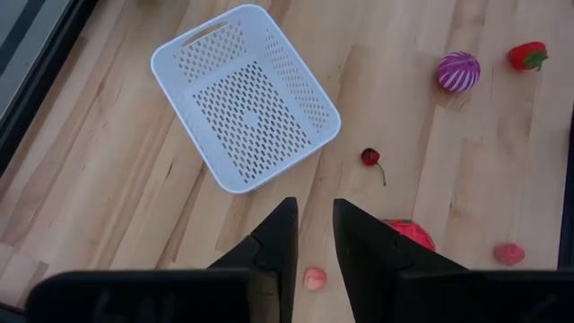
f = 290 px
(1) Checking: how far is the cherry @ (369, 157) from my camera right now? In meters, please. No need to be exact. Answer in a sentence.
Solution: The distance between the lens and the cherry @ (369, 157) is 0.38 meters.
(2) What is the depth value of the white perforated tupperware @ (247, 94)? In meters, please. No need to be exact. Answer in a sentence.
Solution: The white perforated tupperware @ (247, 94) appears at a camera distance of 0.40 meters.
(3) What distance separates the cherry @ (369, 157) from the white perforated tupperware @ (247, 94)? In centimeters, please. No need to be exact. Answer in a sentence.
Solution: Measured in 3D, the distance from the cherry @ (369, 157) to the white perforated tupperware @ (247, 94) is 19 centimeters.
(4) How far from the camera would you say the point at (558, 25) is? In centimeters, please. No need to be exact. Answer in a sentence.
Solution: Measured from the camera, the point at (558, 25) is 45 centimeters away.
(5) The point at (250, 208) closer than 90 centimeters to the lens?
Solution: yes
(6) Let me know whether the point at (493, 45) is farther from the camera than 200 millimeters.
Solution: yes
